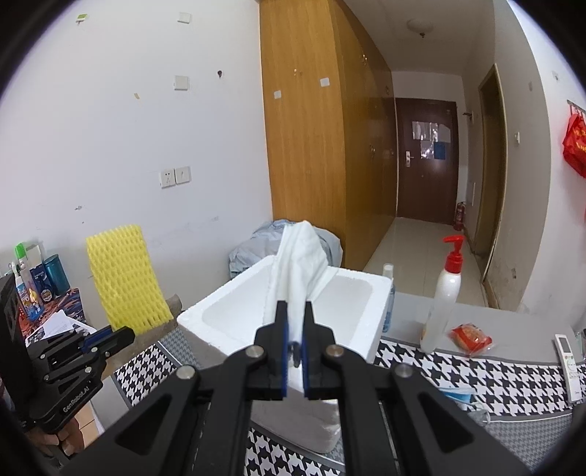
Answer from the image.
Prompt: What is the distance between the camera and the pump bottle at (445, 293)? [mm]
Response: I'd say 262 mm.

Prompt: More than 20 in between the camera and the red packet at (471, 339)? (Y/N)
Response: N

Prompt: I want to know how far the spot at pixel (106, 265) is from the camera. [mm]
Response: Close to 160 mm.

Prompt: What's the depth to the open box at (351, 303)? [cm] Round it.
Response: Approximately 27 cm.

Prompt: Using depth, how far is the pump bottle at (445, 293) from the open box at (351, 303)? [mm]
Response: I get 144 mm.

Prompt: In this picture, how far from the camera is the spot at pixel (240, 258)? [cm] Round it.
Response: Depth: 132 cm.

